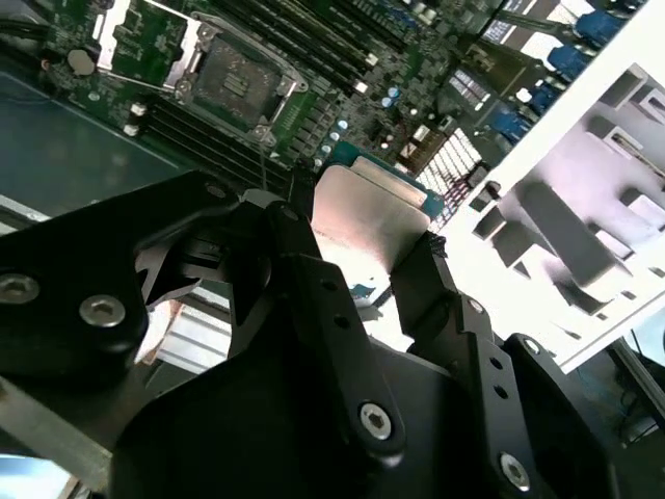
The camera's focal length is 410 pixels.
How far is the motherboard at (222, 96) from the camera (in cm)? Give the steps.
Real size ≈ 31.5 cm
Opposite edges: (62, 96), (435, 96)
Size in the image = 435 − 62 = 373 px
Distance from the camera = focal length × real size / size in the image = 410 × 31.5 / 373 = 34.6 cm
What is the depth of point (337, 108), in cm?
34.9
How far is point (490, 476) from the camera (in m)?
0.064
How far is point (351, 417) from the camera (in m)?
0.061
